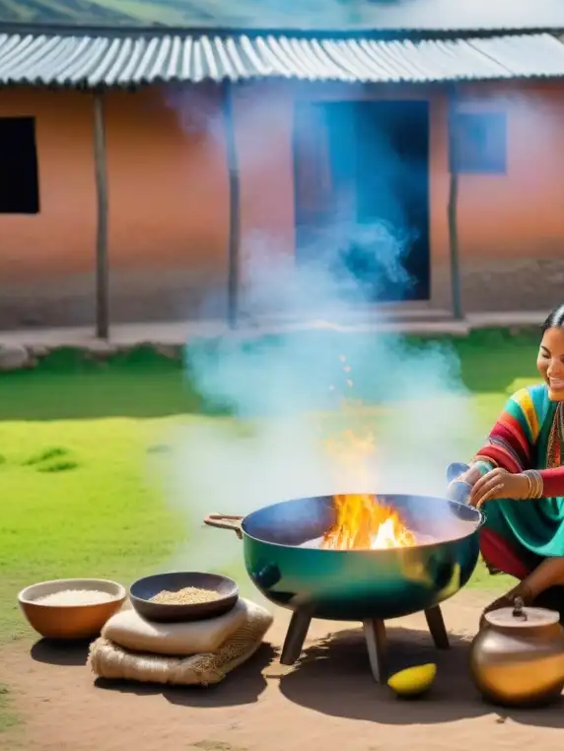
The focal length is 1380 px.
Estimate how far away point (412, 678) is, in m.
4.289
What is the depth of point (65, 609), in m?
4.816
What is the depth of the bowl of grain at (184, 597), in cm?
468.4
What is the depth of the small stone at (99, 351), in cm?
1259.4
